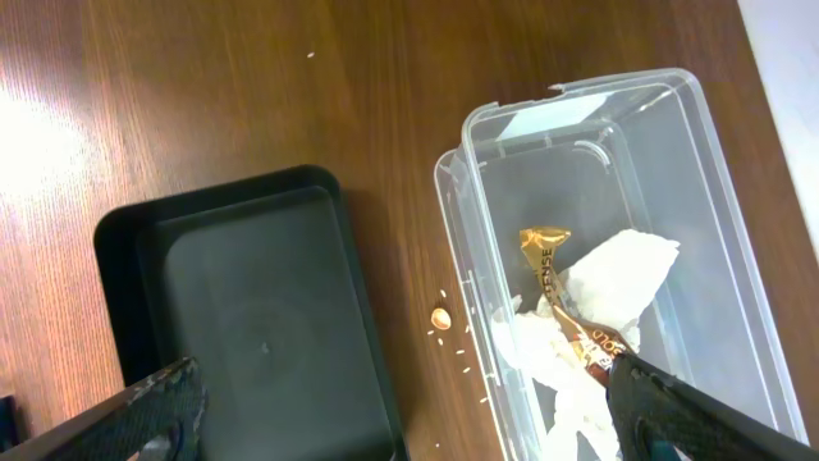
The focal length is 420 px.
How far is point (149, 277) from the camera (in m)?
0.344
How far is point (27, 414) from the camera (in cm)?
32.5
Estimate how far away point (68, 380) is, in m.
0.330
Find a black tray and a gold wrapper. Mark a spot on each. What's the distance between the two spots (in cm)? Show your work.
Black tray: at (228, 261), depth: about 35.2 cm
Gold wrapper: at (595, 339), depth: about 33.6 cm
Gap across the image: about 31.1 cm
Depth gap = 35.2 - 33.6 = 1.6 cm
Distance = sqrt(gap across the image^2 + depth gap^2) = sqrt(31.1^2 + 1.6^2) = 31.1 cm
